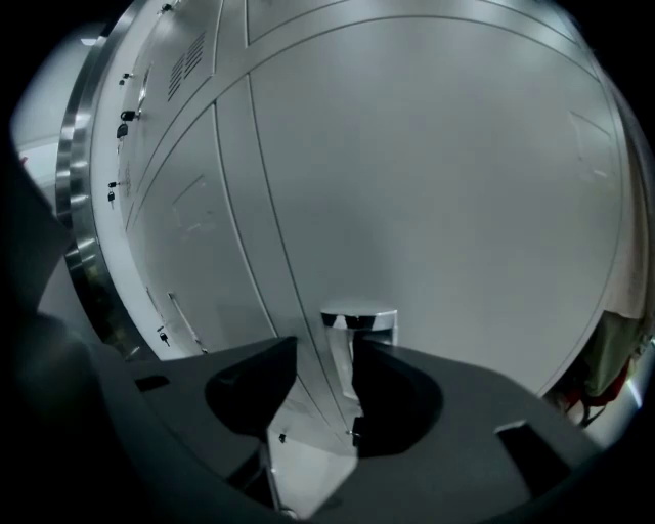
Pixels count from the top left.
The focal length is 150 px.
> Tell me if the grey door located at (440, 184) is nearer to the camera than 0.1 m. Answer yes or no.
Yes
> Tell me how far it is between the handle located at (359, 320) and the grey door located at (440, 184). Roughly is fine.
0.08 m
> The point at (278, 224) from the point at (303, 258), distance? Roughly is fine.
0.02 m
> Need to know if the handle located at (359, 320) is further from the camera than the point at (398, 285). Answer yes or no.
Yes
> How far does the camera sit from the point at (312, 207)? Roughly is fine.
0.07 m
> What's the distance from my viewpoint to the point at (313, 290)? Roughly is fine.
0.08 m
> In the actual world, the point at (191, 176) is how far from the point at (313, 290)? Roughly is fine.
0.12 m
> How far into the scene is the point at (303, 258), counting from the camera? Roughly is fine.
0.08 m
